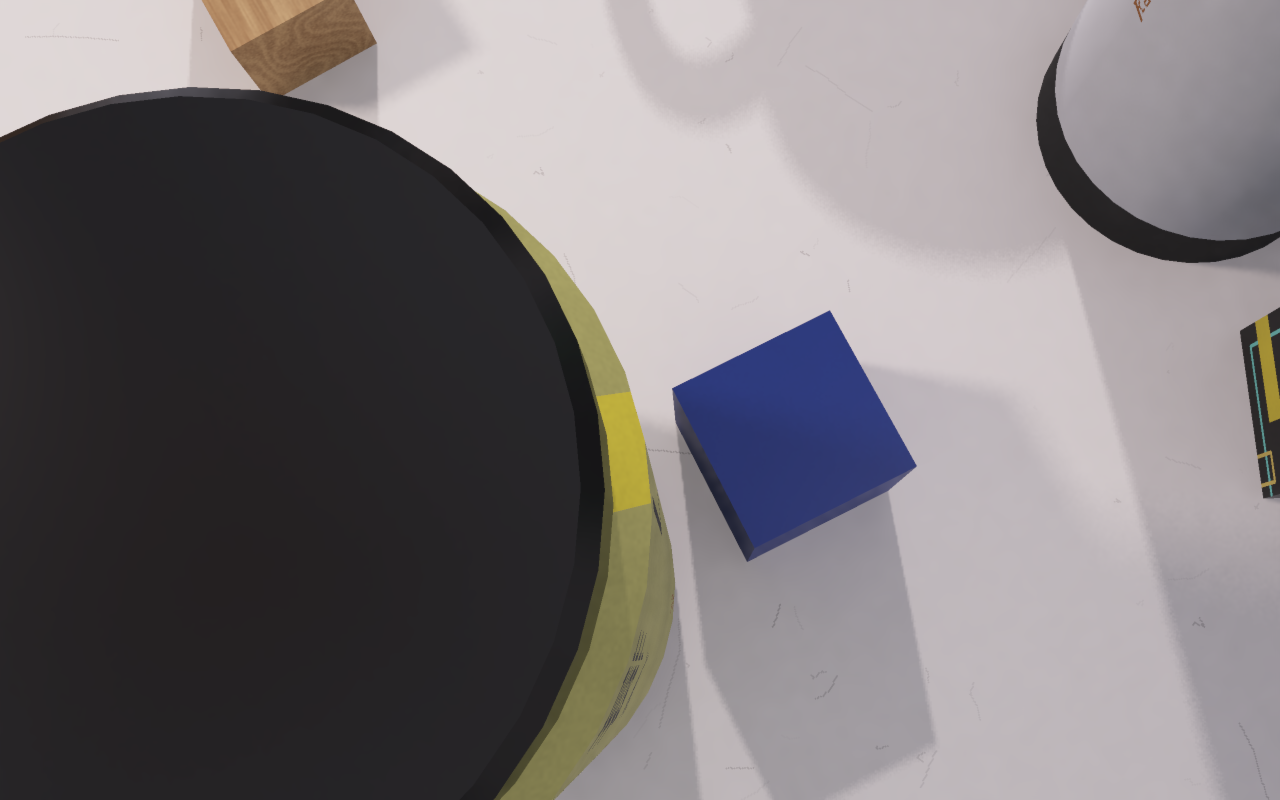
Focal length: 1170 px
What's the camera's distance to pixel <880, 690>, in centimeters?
24.6 cm
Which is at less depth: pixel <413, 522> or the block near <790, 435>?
Pixel <413, 522>
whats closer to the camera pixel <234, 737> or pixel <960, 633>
Pixel <234, 737>
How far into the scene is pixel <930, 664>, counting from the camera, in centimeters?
24.6 cm
